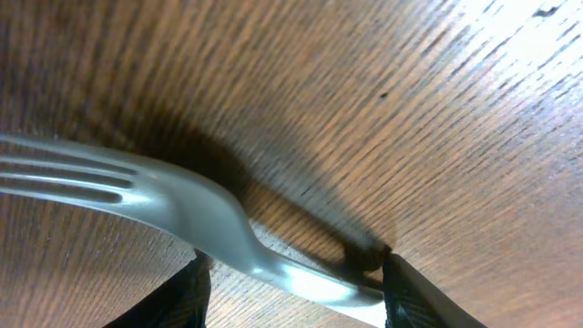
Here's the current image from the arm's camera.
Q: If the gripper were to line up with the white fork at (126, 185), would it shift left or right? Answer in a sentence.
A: To reach the white fork at (126, 185), the hand has to go left.
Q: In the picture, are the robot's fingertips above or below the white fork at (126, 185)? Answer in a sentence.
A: The robot's fingertips appear below the white fork at (126, 185) in the picture.
